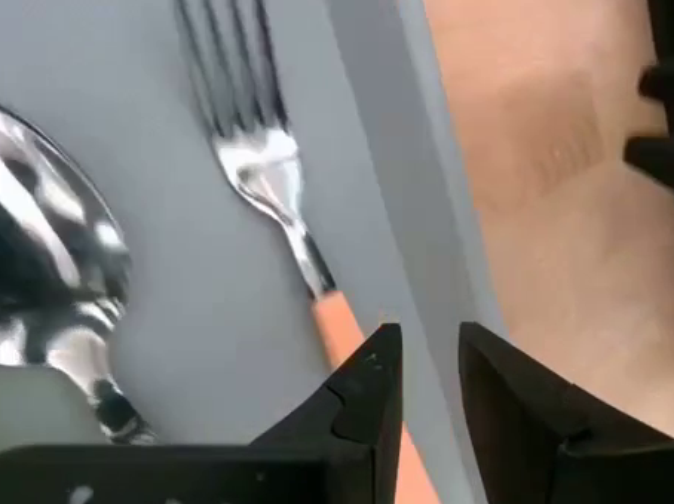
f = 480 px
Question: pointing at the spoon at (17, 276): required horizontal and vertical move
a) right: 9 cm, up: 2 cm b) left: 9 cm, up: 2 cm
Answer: b

